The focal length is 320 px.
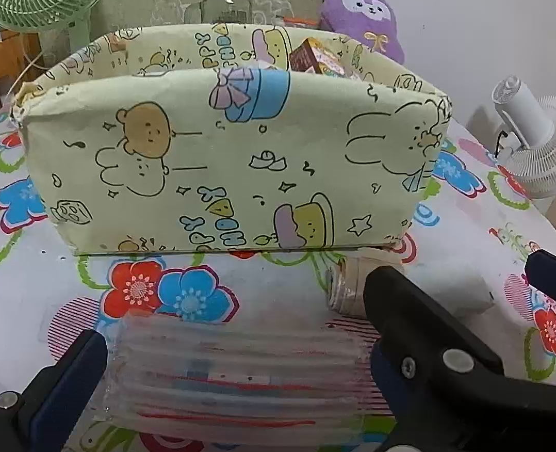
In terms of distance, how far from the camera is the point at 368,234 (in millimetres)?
170

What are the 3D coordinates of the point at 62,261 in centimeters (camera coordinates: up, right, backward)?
(-1.9, -12.3, -15.1)

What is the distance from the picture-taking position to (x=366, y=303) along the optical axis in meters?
0.098

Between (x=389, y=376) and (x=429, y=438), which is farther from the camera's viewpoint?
(x=389, y=376)

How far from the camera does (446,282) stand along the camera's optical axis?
152 mm

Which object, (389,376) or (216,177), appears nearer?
(389,376)

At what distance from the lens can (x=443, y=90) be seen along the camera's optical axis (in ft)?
2.100

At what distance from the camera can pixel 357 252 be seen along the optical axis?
0.182 metres

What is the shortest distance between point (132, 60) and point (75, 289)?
0.181 metres

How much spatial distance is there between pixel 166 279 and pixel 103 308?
0.120 feet

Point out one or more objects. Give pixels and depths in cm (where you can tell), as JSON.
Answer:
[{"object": "paper-covered box", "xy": [234, 150], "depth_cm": 12.2}, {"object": "clear ribbed plastic packet", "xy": [234, 385]}]

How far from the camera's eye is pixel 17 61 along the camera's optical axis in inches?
15.64

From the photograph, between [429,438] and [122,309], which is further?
[122,309]

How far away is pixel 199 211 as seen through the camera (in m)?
0.141

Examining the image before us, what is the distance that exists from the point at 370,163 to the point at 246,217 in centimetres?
6.3

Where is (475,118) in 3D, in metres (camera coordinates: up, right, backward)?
(0.289, 0.536, -0.698)

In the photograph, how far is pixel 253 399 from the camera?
116 millimetres

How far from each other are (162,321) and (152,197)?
2.28 inches
